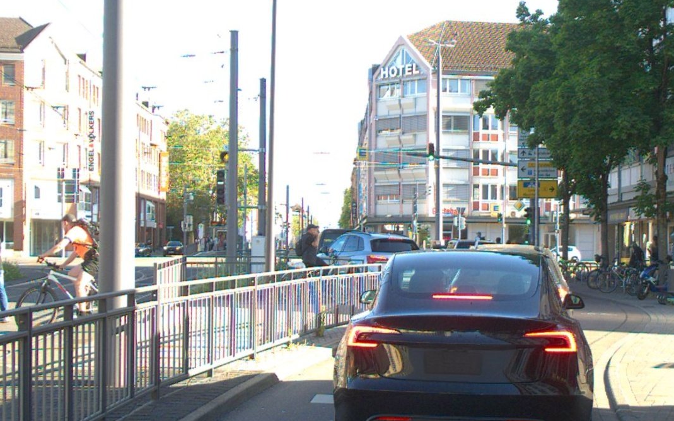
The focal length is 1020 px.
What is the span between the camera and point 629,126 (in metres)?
27.2

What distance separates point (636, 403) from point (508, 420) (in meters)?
3.57

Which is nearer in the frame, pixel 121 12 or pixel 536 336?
pixel 536 336

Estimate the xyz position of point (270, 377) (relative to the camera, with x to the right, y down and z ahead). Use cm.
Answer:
(-69, 164, 1049)

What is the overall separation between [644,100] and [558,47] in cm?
337

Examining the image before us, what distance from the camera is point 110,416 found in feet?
24.8

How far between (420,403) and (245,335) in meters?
4.99

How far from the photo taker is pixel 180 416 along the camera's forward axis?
808cm

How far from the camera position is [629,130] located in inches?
1073

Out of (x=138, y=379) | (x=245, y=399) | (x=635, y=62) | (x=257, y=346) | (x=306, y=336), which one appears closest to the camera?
(x=138, y=379)

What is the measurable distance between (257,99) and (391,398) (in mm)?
27804

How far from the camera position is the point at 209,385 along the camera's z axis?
9.64 m

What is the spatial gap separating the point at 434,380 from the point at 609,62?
75.7 feet

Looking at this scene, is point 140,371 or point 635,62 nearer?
point 140,371

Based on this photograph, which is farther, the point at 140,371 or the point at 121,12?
the point at 121,12

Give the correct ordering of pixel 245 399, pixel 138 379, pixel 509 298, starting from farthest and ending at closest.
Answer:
1. pixel 245 399
2. pixel 138 379
3. pixel 509 298

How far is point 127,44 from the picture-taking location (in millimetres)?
9880

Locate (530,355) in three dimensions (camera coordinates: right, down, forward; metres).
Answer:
(1.24, 0.89, 6.46)

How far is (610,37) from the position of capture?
2742 centimetres

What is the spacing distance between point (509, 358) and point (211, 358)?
4491 mm

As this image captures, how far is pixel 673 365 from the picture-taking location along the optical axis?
12.5 metres

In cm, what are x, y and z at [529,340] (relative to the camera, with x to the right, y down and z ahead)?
(125, 81, 656)

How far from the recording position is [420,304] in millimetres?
6732
